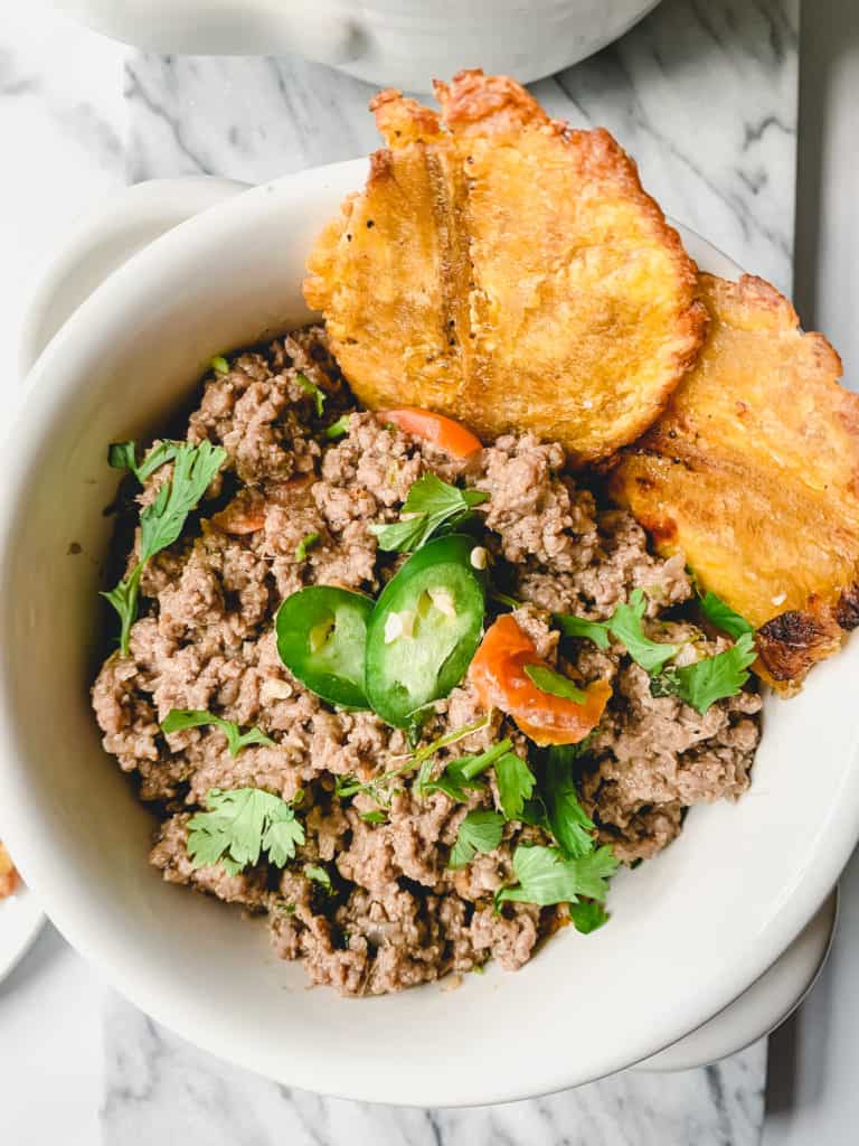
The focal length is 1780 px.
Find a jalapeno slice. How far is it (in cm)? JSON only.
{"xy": [424, 629], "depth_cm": 35.4}
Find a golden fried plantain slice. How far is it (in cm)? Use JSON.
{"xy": [508, 274], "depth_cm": 36.5}
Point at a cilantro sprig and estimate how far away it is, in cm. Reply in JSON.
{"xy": [163, 519], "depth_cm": 37.1}
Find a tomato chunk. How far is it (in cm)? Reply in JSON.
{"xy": [526, 694], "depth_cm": 34.9}
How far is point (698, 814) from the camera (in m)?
0.382
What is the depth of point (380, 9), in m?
0.388
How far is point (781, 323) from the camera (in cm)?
36.0
